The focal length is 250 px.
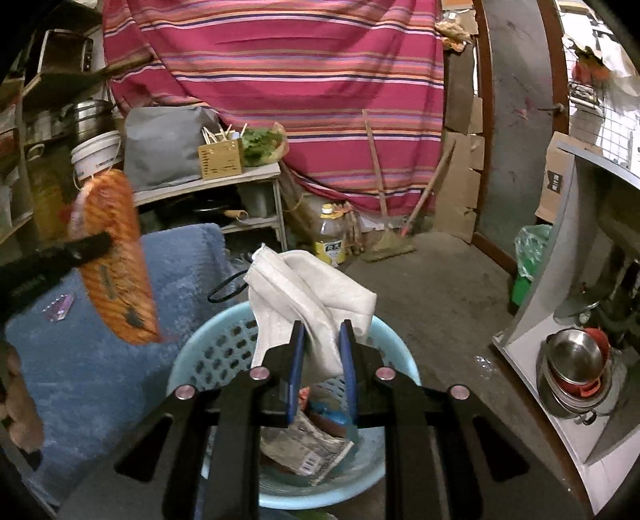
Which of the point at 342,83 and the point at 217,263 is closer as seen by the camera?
the point at 217,263

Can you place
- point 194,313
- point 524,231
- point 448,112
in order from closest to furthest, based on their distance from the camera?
point 194,313
point 524,231
point 448,112

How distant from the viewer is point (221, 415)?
0.176 ft

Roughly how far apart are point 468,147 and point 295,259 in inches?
61.44

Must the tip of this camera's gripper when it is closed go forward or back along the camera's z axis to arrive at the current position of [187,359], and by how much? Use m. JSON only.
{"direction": "forward", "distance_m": 0.098}

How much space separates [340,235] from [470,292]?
2.296 ft

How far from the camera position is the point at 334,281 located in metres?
0.141

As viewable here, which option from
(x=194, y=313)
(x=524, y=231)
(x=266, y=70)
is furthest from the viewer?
(x=266, y=70)

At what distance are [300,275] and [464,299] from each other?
110.6 cm

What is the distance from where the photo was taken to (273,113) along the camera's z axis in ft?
3.316

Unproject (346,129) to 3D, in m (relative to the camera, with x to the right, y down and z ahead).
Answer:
(0.133, -0.700, 1.155)

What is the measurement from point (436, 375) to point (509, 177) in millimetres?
1087

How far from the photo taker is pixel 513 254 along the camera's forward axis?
1.076 meters

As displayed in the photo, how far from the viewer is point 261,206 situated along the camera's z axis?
2.890 feet

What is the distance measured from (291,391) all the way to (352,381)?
2.1 centimetres

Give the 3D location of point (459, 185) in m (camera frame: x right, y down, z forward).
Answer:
(0.877, -0.489, 1.331)

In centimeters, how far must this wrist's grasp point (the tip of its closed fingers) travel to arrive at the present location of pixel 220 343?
20.3

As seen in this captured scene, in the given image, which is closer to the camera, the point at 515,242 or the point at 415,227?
the point at 515,242

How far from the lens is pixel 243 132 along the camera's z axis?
0.774 meters

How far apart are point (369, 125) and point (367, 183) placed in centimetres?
33.2

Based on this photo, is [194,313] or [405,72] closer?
[194,313]

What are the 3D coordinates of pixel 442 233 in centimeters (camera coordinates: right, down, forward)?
(82.9, -20.2, 152.9)

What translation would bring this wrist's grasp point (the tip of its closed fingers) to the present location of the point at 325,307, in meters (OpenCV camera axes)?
(0.002, -0.012, 0.003)

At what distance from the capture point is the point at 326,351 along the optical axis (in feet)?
0.386

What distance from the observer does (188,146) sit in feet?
2.420

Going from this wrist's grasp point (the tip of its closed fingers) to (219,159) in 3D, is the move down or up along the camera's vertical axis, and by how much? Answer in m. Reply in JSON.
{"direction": "up", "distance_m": 0.395}

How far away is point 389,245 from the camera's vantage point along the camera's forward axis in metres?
1.328
